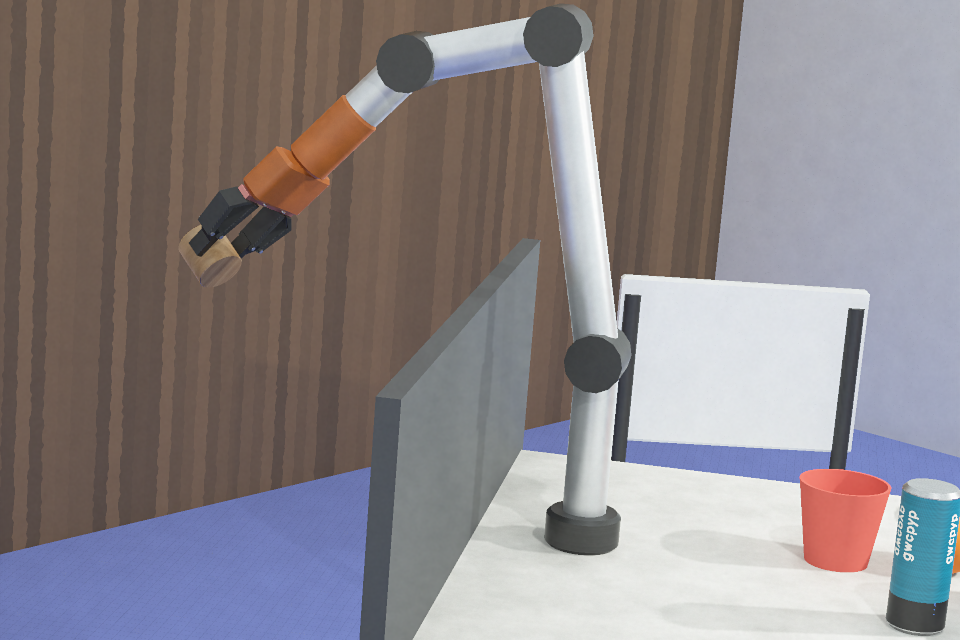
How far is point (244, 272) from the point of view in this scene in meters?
4.614

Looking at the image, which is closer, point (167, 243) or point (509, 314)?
point (509, 314)

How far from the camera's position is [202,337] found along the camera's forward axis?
4.557m

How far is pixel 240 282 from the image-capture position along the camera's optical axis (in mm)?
4611

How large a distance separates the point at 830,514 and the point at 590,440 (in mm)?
243

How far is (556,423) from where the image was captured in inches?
221.17

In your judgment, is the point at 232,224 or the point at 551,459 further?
the point at 551,459

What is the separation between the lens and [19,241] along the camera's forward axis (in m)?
4.124

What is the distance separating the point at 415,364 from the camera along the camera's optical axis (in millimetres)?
1635

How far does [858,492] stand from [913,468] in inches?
139.58

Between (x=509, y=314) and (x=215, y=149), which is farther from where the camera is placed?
(x=215, y=149)

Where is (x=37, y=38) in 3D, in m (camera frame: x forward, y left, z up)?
(4.056, 0.897, 0.571)

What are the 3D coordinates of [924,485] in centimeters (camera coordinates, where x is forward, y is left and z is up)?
(179.1, -39.8, -14.8)

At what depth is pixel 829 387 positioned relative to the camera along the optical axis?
339.7cm

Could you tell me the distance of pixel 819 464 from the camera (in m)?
5.414

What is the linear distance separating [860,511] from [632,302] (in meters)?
1.423

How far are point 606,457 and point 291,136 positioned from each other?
2.811 m
